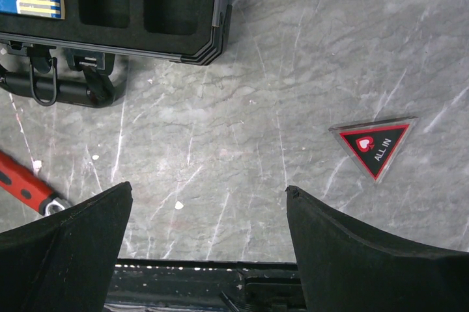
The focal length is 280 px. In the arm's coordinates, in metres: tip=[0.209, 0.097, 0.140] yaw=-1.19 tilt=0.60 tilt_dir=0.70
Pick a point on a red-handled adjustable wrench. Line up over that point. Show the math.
Red-handled adjustable wrench: at (12, 175)
Going straight down, the gripper lands at: (240, 133)
Offset right in the image ≈ -0.259 m
Offset up in the image ≈ -0.059 m
Image right, in the arm's axes = (cos(yaw), sin(yaw)) = (cos(-1.19), sin(-1.19)) = (0.372, -0.928)
Image up, in the arm's axes = (-sin(yaw), cos(yaw)) = (0.928, 0.372)
Move = offset right · image right + offset up · image up = -0.259 · (0.372, -0.928) + (-0.059) · (0.928, 0.372) = (-0.151, 0.218) m
New position = tip + move = (0.209, 0.097) + (-0.151, 0.218) = (0.058, 0.315) m
Distance to move = √((-0.151)² + 0.218²) = 0.265 m
Lined up before moving (within 0.02 m)? 0.265 ≥ 0.02, so no
